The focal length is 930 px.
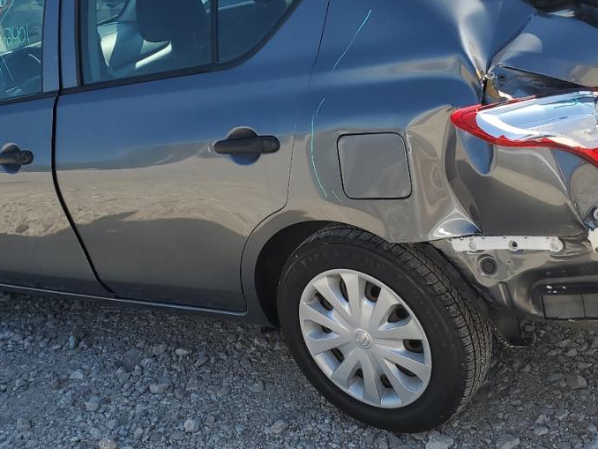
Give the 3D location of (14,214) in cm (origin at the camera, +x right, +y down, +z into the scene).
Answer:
(-122, -4, 404)

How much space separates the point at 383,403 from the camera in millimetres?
3244

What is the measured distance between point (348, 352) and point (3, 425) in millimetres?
1657

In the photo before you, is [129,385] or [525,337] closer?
[525,337]

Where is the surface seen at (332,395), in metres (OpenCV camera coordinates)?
(0.12, 0.61, 3.37)

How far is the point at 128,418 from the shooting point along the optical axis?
3827mm

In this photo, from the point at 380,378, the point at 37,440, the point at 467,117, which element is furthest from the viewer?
the point at 37,440

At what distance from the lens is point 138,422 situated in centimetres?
378

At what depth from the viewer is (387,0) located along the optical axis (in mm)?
2853

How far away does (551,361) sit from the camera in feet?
11.6

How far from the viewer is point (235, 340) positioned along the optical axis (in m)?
4.20

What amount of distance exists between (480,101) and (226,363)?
1.90 meters

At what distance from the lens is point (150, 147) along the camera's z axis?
3.40m

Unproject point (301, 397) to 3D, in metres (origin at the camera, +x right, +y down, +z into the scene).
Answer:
(0.01, 0.67, 3.68)

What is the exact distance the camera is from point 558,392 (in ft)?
11.0

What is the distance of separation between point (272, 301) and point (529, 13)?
1.42 meters

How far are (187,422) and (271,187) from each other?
1.14m

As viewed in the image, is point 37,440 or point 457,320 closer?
point 457,320

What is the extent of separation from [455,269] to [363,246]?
0.97 feet

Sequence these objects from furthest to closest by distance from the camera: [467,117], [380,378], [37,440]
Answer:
[37,440], [380,378], [467,117]

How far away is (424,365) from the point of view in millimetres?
3056

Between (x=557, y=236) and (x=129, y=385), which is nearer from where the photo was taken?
(x=557, y=236)

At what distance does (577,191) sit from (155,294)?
6.15 ft
